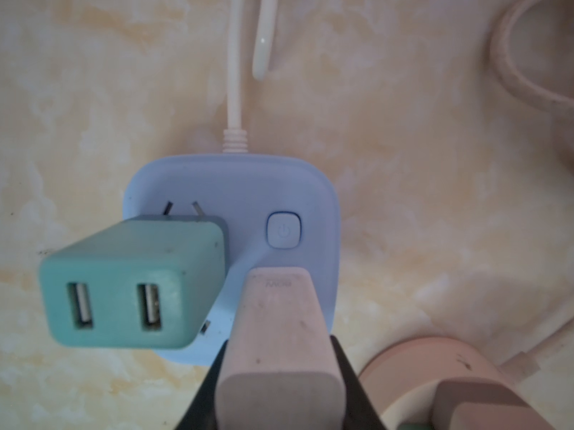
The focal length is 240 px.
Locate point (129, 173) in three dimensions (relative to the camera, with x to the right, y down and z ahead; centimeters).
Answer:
(-7.9, -1.9, 11.8)

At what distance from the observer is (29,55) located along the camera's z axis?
10.4 cm

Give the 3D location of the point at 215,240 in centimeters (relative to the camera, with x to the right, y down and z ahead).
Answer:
(-2.5, 0.8, 8.3)

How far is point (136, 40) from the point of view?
105mm

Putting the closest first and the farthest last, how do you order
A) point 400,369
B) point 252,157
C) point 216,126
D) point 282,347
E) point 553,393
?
point 282,347 → point 252,157 → point 216,126 → point 400,369 → point 553,393

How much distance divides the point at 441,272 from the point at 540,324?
7.5 centimetres

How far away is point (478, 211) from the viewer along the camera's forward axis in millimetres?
133

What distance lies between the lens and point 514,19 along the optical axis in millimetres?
113

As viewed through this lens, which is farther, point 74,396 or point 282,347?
point 74,396

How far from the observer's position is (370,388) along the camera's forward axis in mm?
143

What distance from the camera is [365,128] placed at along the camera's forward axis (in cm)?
12.0

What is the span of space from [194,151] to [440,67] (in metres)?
0.12

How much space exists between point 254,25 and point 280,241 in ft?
0.29

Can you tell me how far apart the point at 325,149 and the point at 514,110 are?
0.307 feet

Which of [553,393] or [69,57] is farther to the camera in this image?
[553,393]

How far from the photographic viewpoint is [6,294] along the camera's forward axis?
0.13m

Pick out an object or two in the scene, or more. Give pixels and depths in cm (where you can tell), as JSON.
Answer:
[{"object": "blue square power strip", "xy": [234, 187], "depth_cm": 9.2}, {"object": "flat white plug", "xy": [279, 326]}, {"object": "round pink power strip", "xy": [420, 357], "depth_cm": 14.0}, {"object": "teal plug", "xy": [130, 283], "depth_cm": 6.0}, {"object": "power button", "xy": [282, 230], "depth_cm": 9.6}]

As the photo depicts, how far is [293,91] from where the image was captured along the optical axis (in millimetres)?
114
